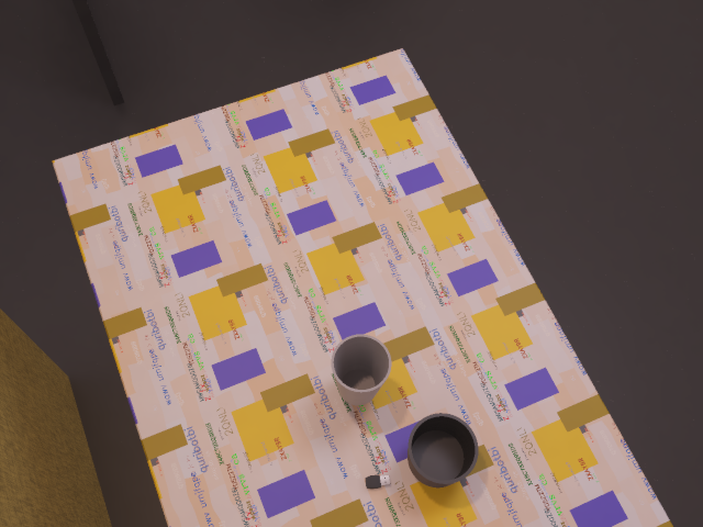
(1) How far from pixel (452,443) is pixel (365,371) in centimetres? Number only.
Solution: 15
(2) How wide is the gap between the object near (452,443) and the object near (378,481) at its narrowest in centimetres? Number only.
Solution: 3
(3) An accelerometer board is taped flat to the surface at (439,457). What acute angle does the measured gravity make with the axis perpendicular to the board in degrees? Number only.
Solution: 0
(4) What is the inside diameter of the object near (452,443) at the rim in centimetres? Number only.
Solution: 8
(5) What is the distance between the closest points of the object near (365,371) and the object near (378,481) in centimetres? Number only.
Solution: 9
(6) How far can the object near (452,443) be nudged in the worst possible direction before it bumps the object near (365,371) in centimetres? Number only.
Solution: 6
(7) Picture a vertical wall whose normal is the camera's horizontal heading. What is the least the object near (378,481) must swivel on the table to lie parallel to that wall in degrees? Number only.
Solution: 8
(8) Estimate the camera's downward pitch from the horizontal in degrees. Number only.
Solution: 65
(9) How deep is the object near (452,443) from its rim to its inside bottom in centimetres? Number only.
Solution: 6
